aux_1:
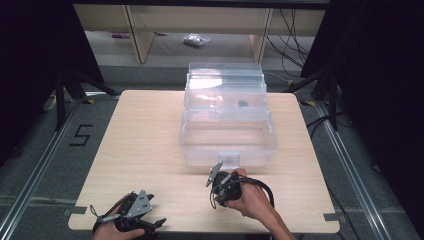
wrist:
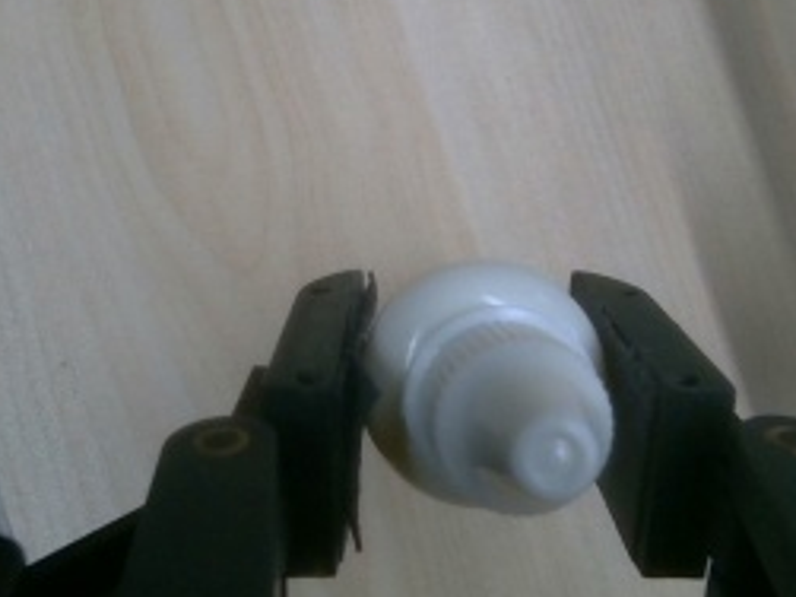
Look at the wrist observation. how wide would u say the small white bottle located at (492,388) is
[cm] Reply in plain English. Width-wise, the small white bottle located at (492,388) comes in at 3 cm.
